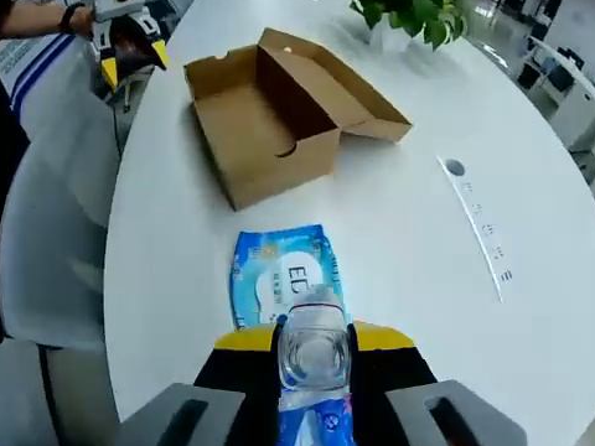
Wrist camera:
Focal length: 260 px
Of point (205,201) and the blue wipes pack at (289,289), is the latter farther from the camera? No.
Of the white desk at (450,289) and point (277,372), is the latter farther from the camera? No.
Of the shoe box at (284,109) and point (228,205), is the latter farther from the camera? No.
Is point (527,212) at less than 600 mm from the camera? Yes.
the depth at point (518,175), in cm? Point (518,175) sits about 40.3 cm away.
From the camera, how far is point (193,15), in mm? It's about 763 mm away.
